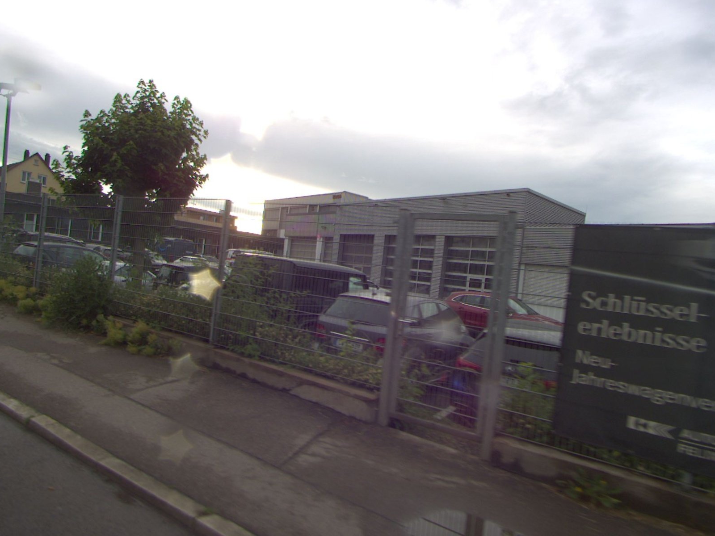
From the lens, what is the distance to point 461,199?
25.1 metres

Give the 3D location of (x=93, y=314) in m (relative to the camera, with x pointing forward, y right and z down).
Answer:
(6.88, -4.21, 0.72)

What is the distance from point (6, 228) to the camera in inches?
364

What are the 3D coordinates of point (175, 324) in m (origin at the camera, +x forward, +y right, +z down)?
(6.33, -2.66, 0.80)

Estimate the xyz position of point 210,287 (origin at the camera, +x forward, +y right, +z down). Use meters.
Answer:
(6.14, -2.08, 0.27)

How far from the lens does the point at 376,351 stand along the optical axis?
5.57 metres

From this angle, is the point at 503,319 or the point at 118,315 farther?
the point at 118,315

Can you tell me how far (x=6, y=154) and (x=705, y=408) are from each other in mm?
14628

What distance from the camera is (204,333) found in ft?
20.0

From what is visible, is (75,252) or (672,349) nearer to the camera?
(672,349)

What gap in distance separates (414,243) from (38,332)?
588 centimetres

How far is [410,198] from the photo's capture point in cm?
2791

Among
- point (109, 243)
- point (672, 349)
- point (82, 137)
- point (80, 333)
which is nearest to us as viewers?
point (672, 349)

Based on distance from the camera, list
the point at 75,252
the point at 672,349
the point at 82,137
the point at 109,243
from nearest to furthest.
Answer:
the point at 672,349, the point at 109,243, the point at 75,252, the point at 82,137

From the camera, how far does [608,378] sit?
350cm

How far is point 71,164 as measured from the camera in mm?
10093

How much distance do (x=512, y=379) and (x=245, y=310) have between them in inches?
137

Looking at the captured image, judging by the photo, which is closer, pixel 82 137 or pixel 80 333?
pixel 80 333

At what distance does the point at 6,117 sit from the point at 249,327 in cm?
1039

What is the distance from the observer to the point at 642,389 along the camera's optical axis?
11.1 feet

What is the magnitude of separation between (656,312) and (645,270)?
0.31 metres

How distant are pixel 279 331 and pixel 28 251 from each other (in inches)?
251

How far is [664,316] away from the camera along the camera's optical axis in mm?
3363
